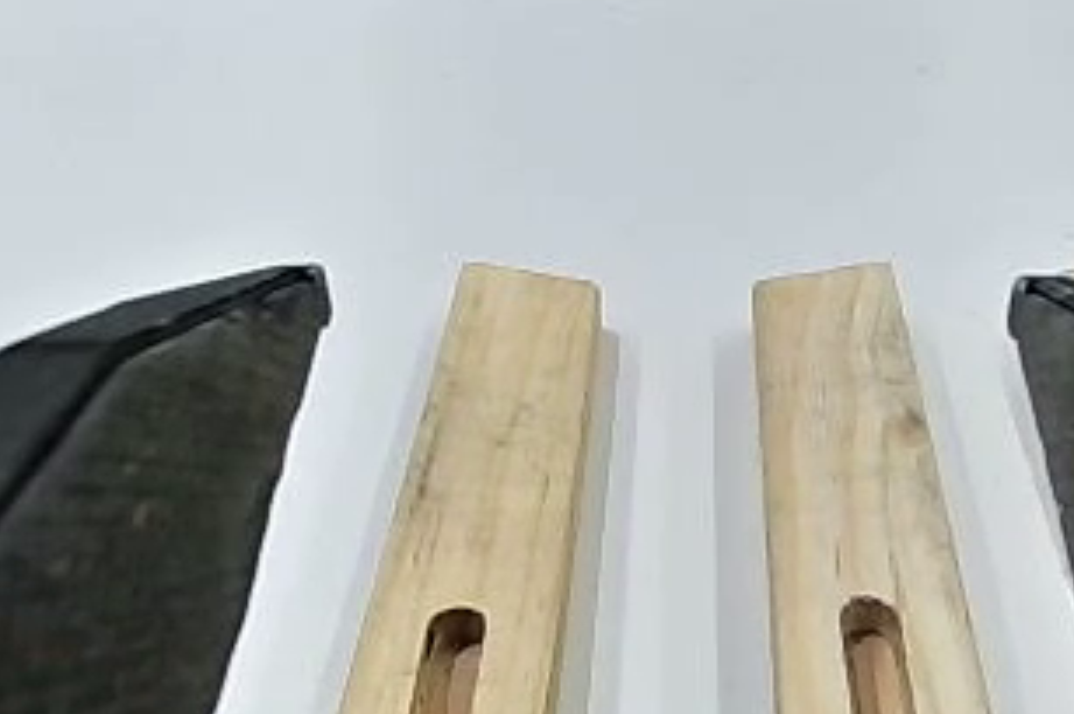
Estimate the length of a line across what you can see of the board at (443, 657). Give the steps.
Real size ≈ 3.5 cm
Endpoints: (356, 648), (558, 671)
Apparent size = sqrt((558 - 356)^2 + (671 - 648)^2) = 203 px
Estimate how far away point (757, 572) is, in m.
0.222
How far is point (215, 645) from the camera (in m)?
0.076
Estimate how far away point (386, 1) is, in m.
0.409
